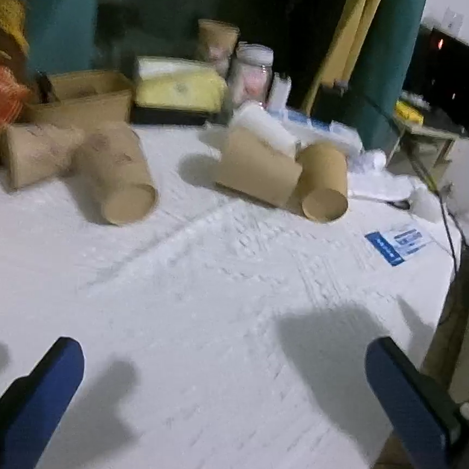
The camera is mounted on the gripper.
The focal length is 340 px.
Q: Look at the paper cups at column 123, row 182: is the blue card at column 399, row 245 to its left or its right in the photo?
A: right
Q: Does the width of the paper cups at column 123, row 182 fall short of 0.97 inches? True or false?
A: False
